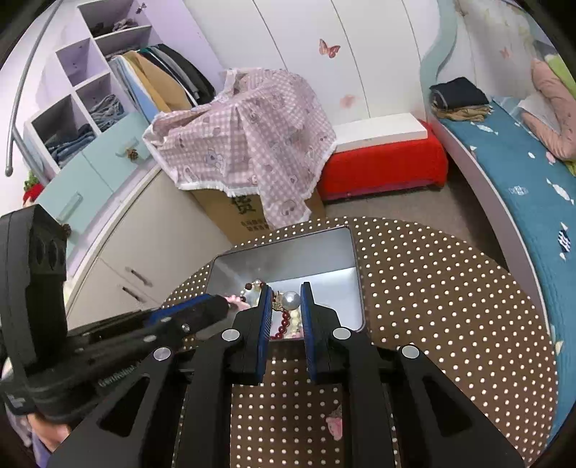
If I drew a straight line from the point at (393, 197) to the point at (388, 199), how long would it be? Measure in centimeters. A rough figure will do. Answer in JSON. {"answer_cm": 4}
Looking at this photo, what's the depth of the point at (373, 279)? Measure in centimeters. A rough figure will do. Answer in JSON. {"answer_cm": 21}
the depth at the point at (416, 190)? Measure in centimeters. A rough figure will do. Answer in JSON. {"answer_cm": 115}
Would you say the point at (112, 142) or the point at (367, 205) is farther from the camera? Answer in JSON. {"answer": "point at (367, 205)"}
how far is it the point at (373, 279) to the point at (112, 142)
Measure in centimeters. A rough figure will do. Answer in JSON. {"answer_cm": 103}
